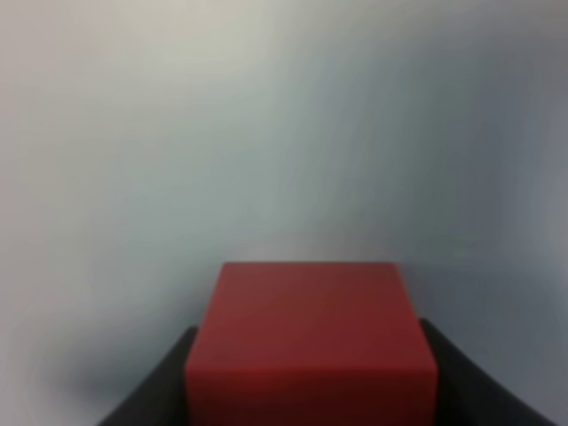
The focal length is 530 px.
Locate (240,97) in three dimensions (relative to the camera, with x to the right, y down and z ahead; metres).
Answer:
(-0.009, -0.025, 0.112)

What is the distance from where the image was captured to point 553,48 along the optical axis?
11.1 centimetres

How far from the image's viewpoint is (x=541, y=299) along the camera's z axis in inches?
4.98

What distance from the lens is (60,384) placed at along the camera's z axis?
0.434 feet

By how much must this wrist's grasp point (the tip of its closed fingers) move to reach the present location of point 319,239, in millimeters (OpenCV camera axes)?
(4, -25, 2)

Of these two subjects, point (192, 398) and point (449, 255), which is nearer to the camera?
point (192, 398)

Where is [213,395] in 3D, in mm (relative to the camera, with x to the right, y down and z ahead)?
(-13, 33, 99)

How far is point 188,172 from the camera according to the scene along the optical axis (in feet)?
0.38

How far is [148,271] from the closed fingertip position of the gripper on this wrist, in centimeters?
4.0

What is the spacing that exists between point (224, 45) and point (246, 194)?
0.103ft

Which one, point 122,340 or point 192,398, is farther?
point 122,340

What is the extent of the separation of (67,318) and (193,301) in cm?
3.0

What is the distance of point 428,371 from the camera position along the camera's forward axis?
3.83 inches

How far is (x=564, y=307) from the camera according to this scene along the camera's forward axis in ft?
0.42

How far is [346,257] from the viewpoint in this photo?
0.12 metres

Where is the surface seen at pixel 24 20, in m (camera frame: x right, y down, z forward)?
(-0.052, -0.039, 0.108)

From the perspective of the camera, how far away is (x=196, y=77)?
0.11 m

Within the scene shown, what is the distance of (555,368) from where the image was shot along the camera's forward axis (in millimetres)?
133

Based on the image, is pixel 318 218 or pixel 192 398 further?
pixel 318 218

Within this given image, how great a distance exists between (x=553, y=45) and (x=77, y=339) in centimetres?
12.4

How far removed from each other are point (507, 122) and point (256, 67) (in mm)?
54

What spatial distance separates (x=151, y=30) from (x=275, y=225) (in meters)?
0.05

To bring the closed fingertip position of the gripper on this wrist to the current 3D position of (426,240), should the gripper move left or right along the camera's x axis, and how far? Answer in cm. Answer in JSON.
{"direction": "right", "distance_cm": 2.8}

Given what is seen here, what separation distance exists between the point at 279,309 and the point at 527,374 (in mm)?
47
